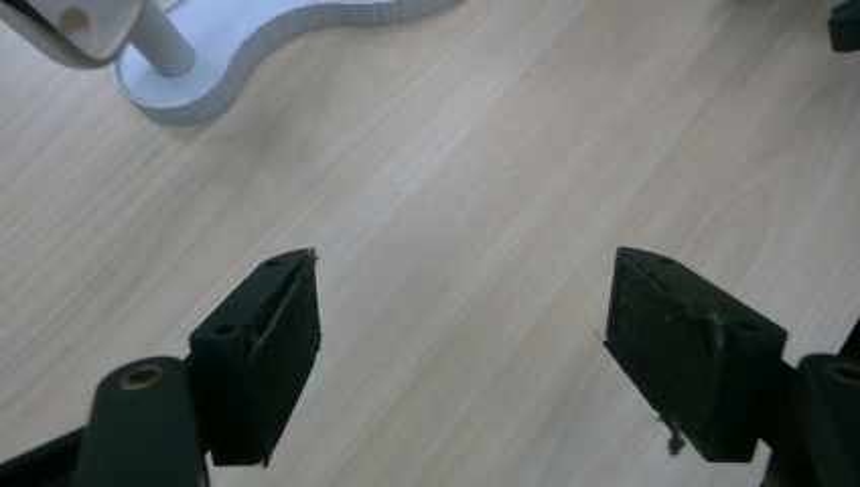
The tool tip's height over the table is 0.09 m.
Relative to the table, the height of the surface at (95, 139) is 0.00 m.
